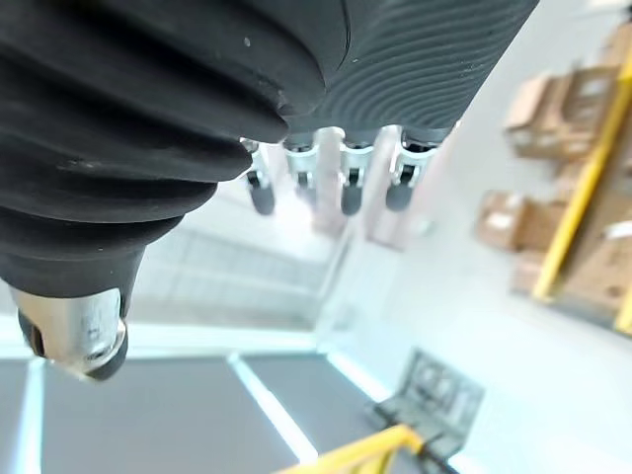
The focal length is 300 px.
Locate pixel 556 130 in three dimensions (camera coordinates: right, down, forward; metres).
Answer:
(1.125, -0.539, 1.347)

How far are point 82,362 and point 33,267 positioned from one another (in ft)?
0.212

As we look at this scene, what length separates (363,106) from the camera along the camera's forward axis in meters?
0.088

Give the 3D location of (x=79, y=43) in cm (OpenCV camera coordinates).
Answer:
(-3.0, -2.7, 3.9)

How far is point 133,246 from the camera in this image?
2.89 inches

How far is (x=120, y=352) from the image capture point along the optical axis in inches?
5.53

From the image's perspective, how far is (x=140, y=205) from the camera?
63 mm

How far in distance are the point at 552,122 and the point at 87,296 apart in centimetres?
183.2

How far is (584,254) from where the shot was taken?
1.265 metres

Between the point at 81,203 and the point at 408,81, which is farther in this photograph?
the point at 408,81

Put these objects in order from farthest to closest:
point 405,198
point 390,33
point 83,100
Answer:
point 405,198 > point 390,33 > point 83,100

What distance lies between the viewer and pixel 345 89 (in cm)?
8.2

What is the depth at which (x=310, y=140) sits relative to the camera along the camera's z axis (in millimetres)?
142

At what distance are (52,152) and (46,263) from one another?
4.4cm

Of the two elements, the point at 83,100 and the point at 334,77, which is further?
the point at 334,77

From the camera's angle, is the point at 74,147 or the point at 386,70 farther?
the point at 386,70

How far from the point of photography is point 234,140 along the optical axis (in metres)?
0.067

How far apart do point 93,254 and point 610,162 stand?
1.807m

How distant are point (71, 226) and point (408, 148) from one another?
4.74 inches

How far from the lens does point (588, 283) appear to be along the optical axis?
124.9 centimetres

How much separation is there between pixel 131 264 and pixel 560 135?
179.3 centimetres

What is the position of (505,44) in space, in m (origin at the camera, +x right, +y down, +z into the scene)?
(0.049, -0.051, 0.074)

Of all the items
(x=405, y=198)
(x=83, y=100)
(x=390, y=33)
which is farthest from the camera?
(x=405, y=198)
